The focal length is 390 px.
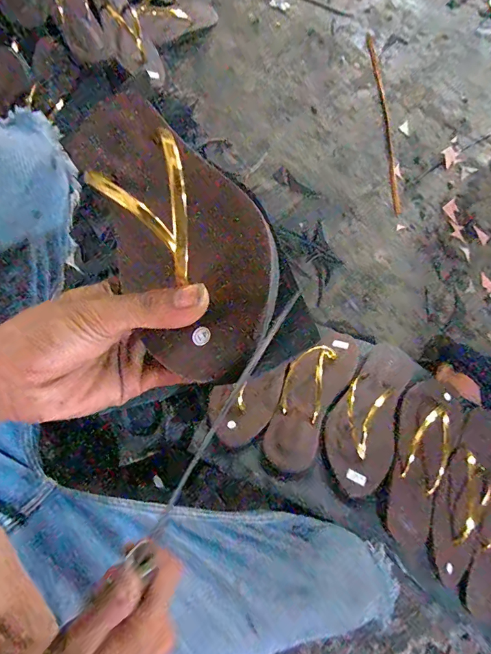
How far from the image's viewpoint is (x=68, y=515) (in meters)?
0.420

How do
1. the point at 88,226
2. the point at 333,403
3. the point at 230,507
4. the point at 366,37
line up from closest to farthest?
the point at 88,226 < the point at 230,507 < the point at 333,403 < the point at 366,37

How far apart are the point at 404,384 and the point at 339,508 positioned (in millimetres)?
217

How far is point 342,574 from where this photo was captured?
0.458 meters

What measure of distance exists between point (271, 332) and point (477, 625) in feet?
1.732

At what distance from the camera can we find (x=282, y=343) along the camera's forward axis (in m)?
0.608

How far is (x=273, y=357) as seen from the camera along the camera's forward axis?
59.2 cm

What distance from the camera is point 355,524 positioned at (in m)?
0.482

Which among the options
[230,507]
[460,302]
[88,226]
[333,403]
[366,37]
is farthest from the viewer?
[366,37]

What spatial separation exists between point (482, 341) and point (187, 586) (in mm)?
651

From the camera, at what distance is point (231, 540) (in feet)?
1.527

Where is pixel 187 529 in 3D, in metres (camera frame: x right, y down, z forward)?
(-0.068, 0.239, 0.461)

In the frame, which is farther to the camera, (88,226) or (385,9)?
(385,9)

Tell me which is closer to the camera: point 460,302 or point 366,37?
point 460,302

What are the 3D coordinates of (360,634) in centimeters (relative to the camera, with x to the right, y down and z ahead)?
(17.8, 47.8, 60.9)

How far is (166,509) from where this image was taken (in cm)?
46.8

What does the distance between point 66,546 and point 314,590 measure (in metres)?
0.278

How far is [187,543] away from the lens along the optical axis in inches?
17.92

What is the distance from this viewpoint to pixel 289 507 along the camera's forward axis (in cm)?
49.2

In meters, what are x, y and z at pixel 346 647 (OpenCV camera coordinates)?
(0.157, 0.495, 0.606)

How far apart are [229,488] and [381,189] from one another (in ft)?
2.162

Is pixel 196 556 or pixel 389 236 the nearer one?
pixel 196 556

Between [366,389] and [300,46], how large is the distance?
0.798 meters
